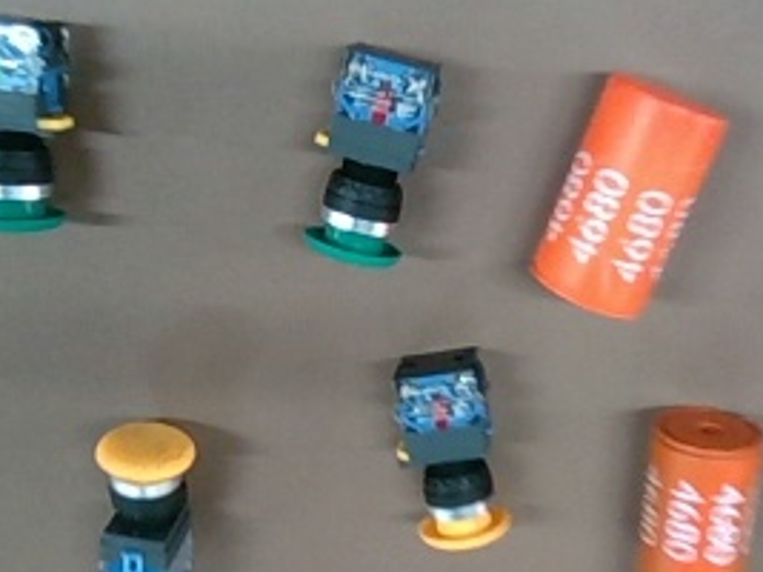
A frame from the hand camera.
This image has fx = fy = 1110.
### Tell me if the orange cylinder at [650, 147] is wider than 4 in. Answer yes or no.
No.

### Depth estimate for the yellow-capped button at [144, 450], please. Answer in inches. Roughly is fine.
18

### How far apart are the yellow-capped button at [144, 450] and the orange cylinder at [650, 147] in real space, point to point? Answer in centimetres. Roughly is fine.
24

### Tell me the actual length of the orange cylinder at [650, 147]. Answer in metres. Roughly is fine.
0.08

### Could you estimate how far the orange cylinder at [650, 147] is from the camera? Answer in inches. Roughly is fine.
15

